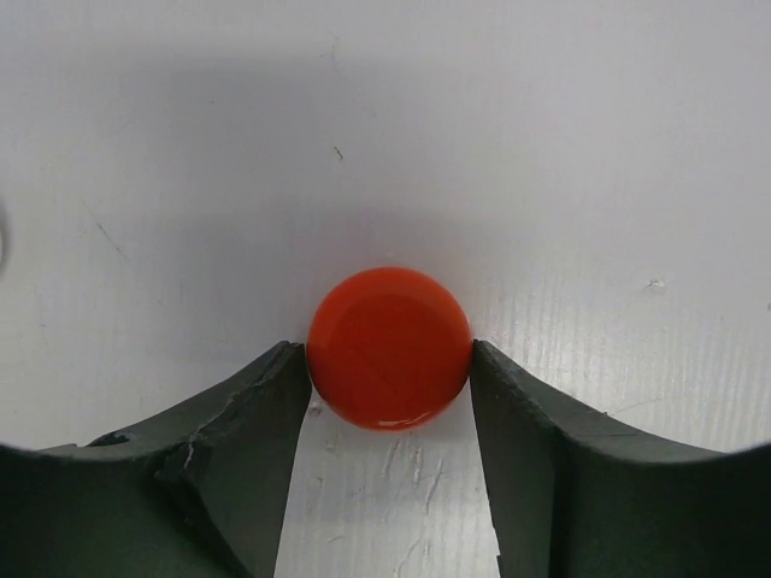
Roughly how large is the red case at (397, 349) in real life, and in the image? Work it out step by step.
True span ~ 4.7 cm
Endpoints: (307, 349), (471, 349)
Span in pixels = 471 - 307 = 164 px
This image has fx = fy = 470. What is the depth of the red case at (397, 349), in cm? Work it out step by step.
Distance = focal length * true span / span in pixels = 470 * 4.7 / 164 = 13.5 cm
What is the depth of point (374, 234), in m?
0.150
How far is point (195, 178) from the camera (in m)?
0.148
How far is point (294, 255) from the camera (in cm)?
15.0
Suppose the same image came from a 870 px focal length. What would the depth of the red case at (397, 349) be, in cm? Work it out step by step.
Distance = focal length * true span / span in pixels = 870 * 4.7 / 164 = 24.9 cm
